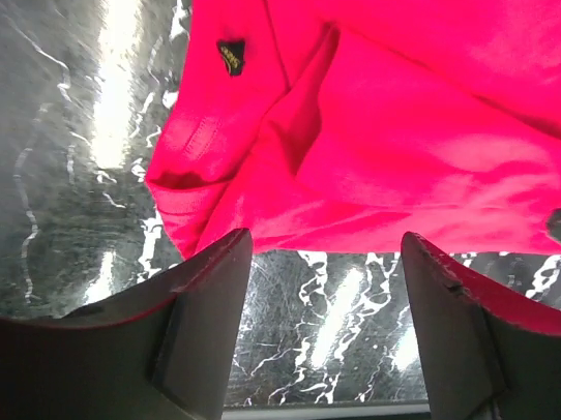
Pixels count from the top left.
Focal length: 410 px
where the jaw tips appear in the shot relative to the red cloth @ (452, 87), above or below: below
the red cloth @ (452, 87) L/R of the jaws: right
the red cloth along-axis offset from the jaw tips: 10 centimeters
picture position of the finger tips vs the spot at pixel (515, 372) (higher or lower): higher
